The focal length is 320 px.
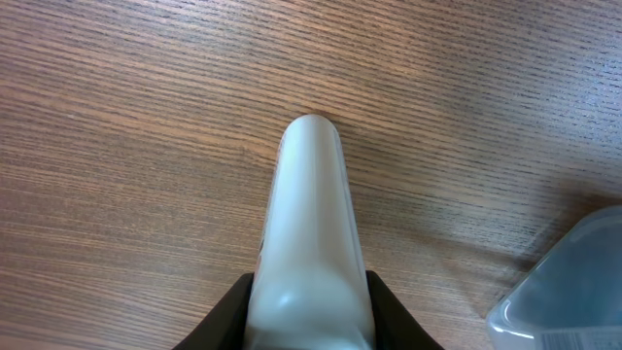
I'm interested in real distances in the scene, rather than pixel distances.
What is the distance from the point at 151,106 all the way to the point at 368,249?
134 mm

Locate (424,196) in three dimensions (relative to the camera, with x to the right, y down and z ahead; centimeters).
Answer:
(5.7, 1.1, 15.9)

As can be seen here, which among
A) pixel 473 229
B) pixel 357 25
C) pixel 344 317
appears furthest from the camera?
pixel 473 229

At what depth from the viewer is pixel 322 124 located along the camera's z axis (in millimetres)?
133

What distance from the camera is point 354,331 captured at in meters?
0.061

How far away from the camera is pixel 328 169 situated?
0.097 meters

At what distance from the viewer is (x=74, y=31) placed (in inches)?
5.00

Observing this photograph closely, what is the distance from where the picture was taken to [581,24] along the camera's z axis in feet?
0.379

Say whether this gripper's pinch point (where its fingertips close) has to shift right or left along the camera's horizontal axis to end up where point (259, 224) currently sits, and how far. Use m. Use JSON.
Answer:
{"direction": "left", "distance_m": 0.028}

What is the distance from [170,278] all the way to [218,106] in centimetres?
12.7

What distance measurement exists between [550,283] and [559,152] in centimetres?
8.0

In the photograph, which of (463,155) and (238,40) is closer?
(238,40)

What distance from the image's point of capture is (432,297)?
0.200 m

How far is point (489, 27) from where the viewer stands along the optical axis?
0.387ft

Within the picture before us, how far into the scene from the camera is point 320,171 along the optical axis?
0.094 meters

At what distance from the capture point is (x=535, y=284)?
179 millimetres

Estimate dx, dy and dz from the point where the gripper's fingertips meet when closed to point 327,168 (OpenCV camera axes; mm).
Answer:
(6, -36, 2)

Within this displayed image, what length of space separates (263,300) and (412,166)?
110 millimetres

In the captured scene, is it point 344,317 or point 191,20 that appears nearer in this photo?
point 344,317

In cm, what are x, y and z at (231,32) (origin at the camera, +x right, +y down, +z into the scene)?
(-3.2, -5.7, 12.4)

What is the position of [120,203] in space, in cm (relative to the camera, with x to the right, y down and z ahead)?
(-10.5, 1.5, 17.3)

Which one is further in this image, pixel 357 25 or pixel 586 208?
pixel 586 208

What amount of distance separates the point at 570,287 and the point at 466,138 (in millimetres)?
110

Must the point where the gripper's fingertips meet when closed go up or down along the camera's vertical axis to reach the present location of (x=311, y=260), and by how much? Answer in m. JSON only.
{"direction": "up", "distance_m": 0.017}

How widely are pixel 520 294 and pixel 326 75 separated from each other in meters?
0.173

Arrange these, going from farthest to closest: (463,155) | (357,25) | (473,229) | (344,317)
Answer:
(473,229)
(463,155)
(357,25)
(344,317)

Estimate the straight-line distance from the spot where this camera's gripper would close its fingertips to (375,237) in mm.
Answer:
88
